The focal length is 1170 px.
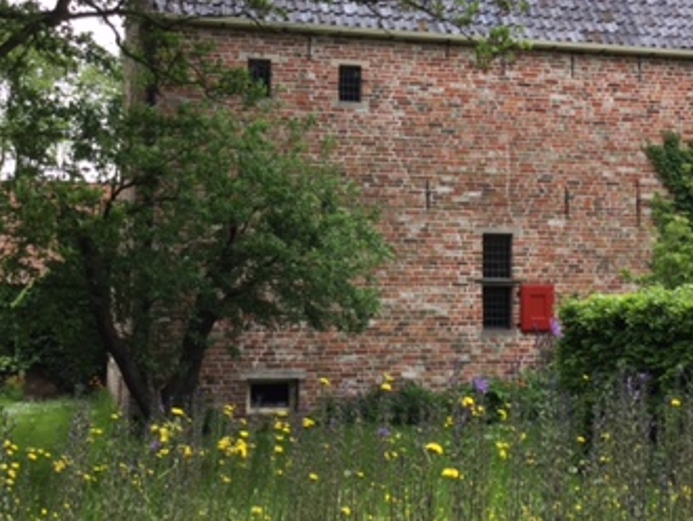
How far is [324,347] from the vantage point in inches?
676

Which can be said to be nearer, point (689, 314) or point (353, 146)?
point (689, 314)

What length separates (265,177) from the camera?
513 inches

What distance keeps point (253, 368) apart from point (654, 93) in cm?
755

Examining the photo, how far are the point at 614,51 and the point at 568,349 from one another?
289 inches

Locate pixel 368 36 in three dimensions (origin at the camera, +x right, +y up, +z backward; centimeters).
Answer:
(33, 335, -1739)

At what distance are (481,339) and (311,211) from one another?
17.0 ft

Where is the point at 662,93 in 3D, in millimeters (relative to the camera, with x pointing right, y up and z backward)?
(5013, 2643, -18135)

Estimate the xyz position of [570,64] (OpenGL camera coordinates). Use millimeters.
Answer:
(3496, 3069, -17965)

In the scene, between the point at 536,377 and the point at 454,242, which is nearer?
the point at 536,377

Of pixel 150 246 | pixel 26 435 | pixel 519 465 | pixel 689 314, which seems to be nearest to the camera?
pixel 519 465

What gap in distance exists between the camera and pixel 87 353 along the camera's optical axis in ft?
44.9

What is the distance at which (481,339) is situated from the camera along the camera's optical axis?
17623mm

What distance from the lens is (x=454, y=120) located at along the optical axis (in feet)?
57.9

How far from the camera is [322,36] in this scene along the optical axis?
17.3m

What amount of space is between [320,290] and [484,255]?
5.15 m

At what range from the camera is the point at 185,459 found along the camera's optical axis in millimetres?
6911

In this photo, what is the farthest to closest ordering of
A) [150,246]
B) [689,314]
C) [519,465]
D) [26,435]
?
[26,435] > [150,246] > [689,314] > [519,465]

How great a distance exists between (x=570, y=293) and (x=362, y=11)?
532cm

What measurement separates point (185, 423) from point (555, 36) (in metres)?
9.44

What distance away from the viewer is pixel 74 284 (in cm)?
1291

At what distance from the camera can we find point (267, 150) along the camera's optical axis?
1345 centimetres

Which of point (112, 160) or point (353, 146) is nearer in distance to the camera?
point (112, 160)
